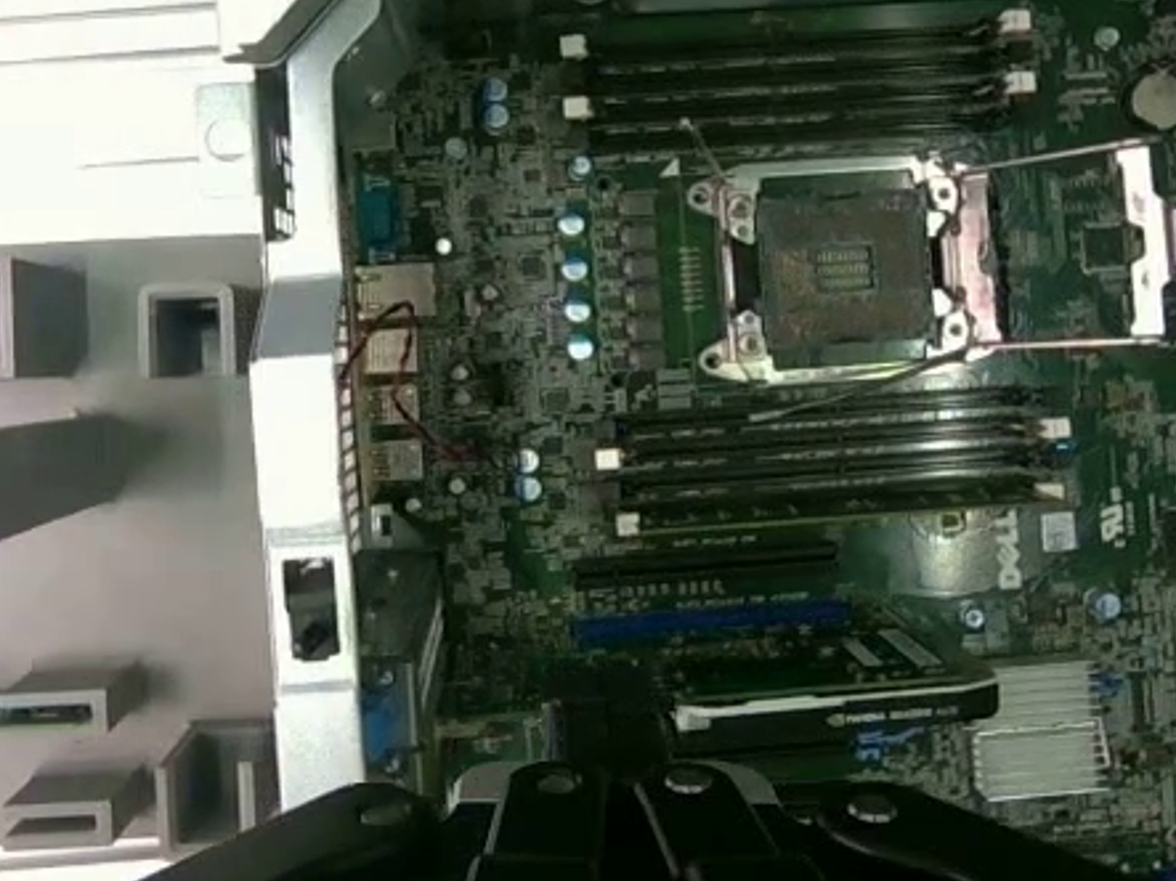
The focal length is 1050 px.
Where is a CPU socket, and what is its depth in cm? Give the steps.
Pixel: (856, 261)
Edges: (721, 278), (994, 256)
Size in pixels = √((994 - 721)² + (278 - 256)²) = 274 px
Real size ≈ 9.2 cm
Depth = focal length × real size / size in pixels = 1050 × 9.2 / 274 = 35.3 cm
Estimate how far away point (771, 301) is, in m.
0.356
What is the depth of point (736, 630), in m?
0.340
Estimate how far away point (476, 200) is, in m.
0.358
